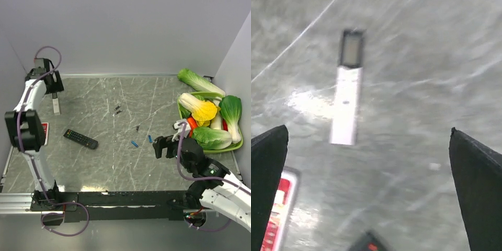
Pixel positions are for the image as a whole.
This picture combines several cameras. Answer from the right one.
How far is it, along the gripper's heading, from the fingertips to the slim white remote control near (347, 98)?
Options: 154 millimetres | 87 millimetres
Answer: 154 millimetres
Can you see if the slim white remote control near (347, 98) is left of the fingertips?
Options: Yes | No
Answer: Yes
